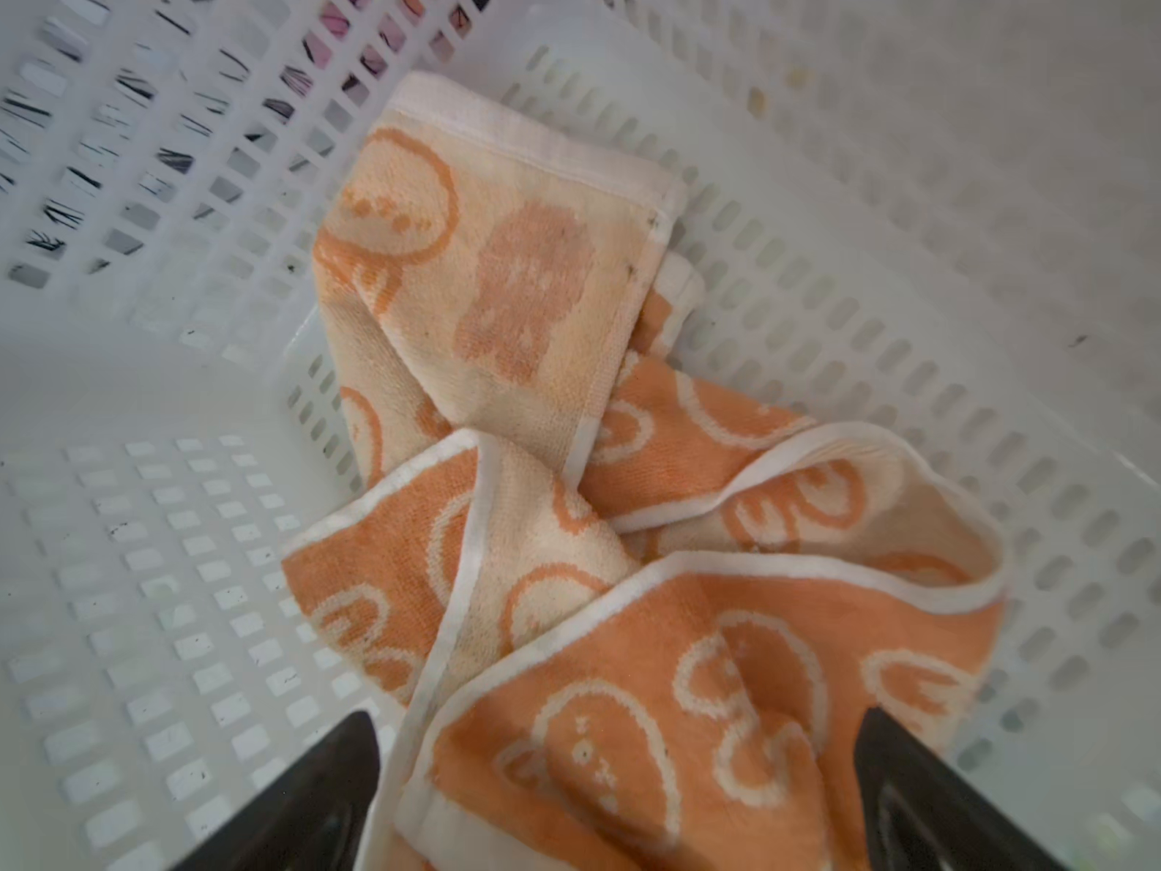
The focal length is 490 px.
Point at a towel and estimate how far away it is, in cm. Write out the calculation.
Location: (631, 573)
Opposite edges: (361, 467), (997, 527)
Apparent size = √((997 − 361)² + (527 − 467)²) = 639 px
True size ≈ 19.5 cm
Depth = focal length × true size ÷ apparent size = 490 × 19.5 ÷ 639 = 15.0 cm
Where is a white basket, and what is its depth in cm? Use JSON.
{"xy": [1006, 225], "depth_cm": 11.7}
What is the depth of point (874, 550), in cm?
14.4
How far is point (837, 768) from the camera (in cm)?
13.6
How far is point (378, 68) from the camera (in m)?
0.170
